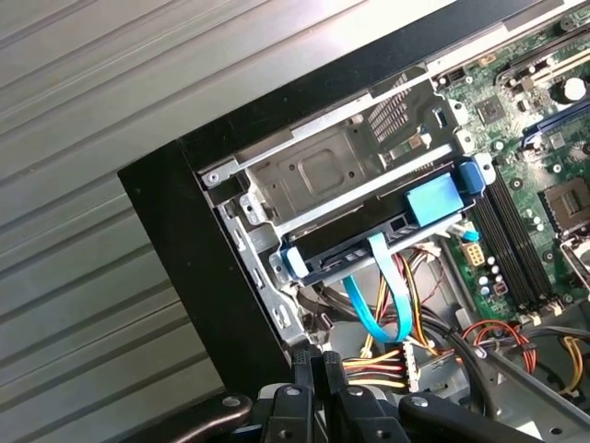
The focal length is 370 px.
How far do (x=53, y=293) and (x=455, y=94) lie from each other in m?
0.432

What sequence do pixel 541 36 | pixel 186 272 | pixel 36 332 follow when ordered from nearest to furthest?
1. pixel 186 272
2. pixel 541 36
3. pixel 36 332

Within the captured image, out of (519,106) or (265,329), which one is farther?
(519,106)

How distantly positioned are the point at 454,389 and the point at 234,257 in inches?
9.15

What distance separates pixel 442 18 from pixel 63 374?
0.436m

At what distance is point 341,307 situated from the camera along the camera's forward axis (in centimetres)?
28.0

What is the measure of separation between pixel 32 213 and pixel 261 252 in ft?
0.946

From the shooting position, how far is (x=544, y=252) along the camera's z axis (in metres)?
0.336

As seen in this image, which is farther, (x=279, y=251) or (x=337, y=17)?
(x=337, y=17)

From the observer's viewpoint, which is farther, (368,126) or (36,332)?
(36,332)

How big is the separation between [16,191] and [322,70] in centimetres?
34.2

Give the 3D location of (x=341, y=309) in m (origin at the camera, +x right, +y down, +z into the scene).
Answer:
(0.036, 0.064, 0.280)

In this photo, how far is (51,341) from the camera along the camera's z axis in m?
0.361

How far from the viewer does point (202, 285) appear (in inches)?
7.13

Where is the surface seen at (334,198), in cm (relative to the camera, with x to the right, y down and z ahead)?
(2.1, -1.5, 19.8)

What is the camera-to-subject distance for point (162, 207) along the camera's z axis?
180 millimetres

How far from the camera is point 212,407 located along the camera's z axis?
10.0 cm

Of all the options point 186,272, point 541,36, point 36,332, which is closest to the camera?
point 186,272

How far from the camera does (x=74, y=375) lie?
36.2cm

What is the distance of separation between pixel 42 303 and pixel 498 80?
0.486 m

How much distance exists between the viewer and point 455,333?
298mm

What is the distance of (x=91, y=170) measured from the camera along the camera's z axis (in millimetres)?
355

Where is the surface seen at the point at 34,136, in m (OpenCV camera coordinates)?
(-0.256, -0.089, 0.353)
